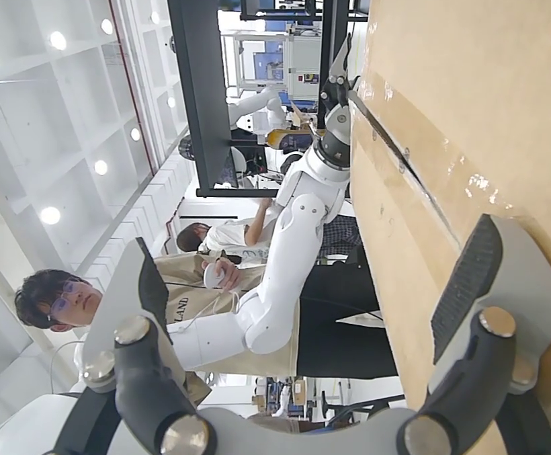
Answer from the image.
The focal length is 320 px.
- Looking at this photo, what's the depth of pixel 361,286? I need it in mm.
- Approximately 992 mm.
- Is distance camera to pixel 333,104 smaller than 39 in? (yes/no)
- Yes.
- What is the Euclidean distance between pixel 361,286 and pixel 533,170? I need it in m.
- Approximately 0.95 m.
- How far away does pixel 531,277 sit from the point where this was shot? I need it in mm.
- Approximately 69 mm.
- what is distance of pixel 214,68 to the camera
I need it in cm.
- Approximately 84 cm.
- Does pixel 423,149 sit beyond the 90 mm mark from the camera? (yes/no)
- Yes.
